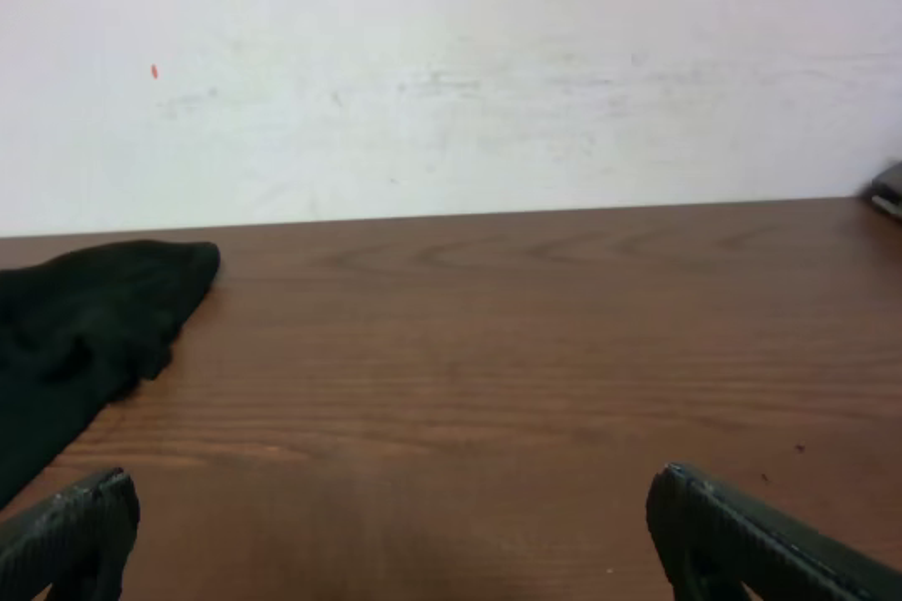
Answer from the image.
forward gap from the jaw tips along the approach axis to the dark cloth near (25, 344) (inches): 10.0
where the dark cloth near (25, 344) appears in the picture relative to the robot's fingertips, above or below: above
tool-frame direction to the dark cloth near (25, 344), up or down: down
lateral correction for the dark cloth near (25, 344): left
